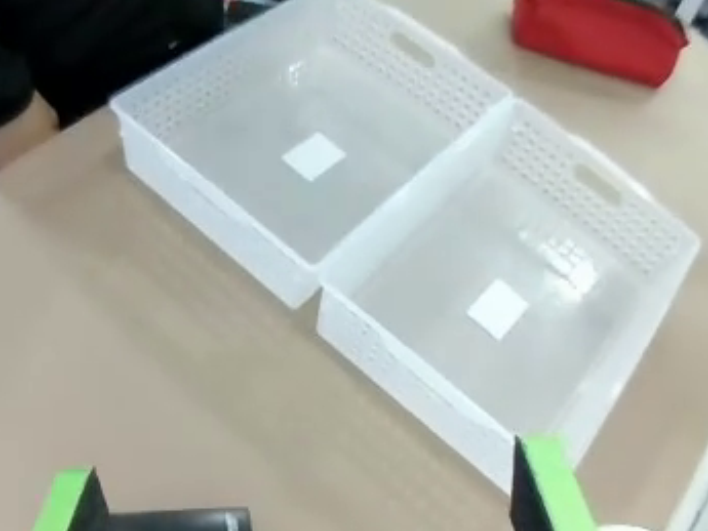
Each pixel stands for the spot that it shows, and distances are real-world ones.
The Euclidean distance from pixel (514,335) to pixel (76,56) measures 0.488 m.
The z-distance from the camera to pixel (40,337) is 0.499 m.
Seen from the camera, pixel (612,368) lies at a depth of 0.556 m.
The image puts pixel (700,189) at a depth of 0.776 m.
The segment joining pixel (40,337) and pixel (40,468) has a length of 0.099 m.
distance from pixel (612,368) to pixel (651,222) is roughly 0.152 m
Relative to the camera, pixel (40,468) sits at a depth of 0.448 m.
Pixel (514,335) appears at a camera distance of 0.601 m.
